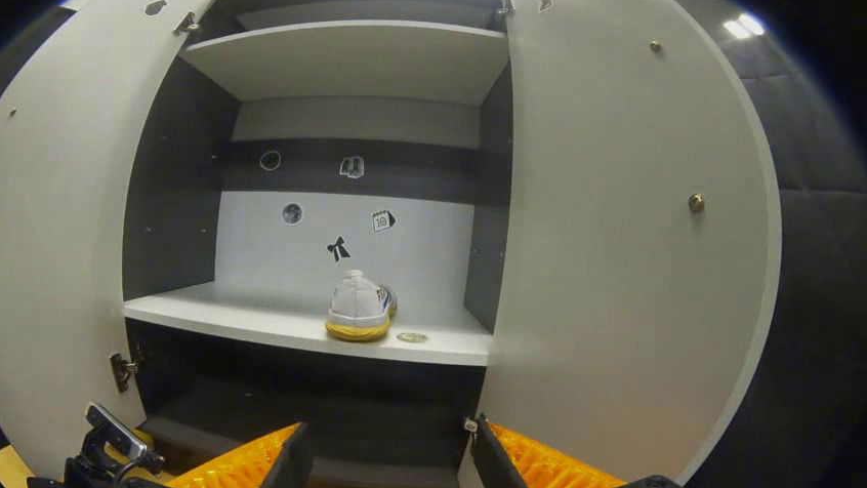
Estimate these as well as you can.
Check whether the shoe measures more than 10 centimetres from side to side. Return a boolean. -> False
